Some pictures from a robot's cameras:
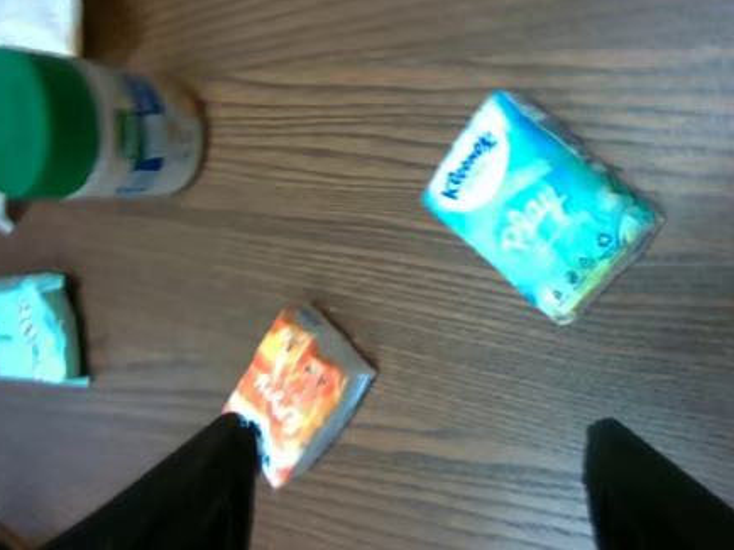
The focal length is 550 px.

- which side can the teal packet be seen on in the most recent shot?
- right
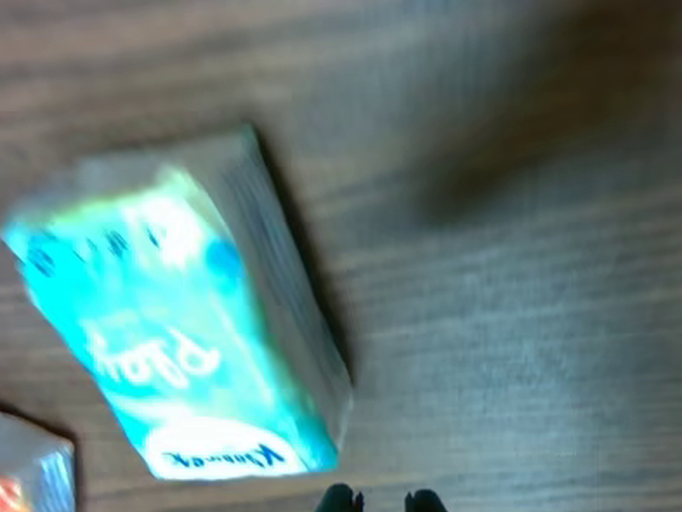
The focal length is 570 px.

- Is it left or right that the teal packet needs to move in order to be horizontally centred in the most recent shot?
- right
